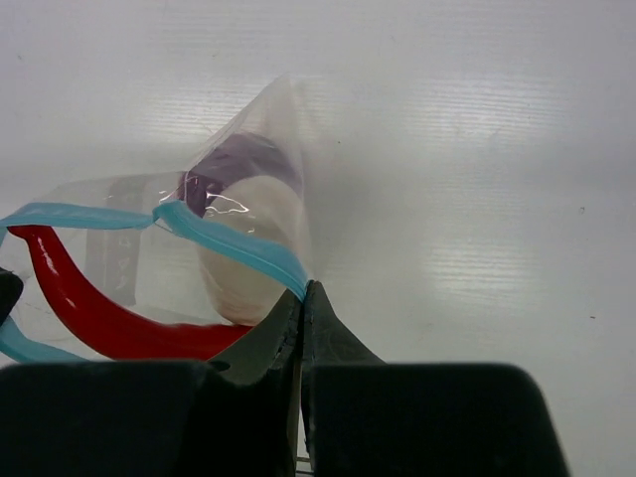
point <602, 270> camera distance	0.283 m.
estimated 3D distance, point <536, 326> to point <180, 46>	0.338 m.
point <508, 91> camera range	0.263 m.
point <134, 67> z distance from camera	0.290 m.
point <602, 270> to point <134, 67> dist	0.376 m.
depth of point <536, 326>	0.299 m.
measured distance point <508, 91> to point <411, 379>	0.283 m.
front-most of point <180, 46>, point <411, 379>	Point <411, 379>.
